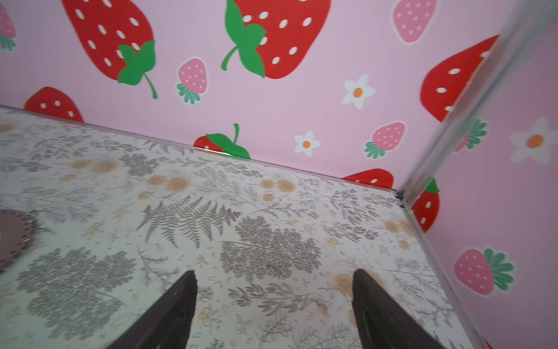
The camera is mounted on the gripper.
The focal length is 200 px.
Input: What's the 3D distance the surface at 199,203 to the surface at 208,18 (centimeters)?
Output: 31.8 centimetres
Input: Compute the depth of the surface at 402,285 in camera coordinates. I need it in centimeters.
Output: 30.5 centimetres
Input: Out of the surface at 198,282 and the surface at 186,102, which is closer in?
Output: the surface at 198,282
Input: Next: the surface at 199,203 or the surface at 240,271, which is closer to the camera?
Output: the surface at 240,271
